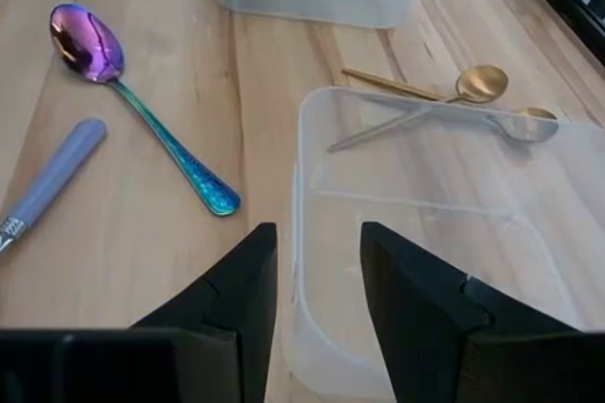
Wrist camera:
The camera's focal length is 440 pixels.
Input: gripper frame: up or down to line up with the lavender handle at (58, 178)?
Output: down
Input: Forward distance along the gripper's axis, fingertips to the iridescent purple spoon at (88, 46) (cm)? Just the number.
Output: 21.7
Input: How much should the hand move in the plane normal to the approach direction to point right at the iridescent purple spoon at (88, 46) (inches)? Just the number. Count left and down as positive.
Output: [5.8, -1.0]
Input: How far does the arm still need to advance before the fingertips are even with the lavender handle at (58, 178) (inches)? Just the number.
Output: 5.4
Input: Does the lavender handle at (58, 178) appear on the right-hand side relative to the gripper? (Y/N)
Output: N
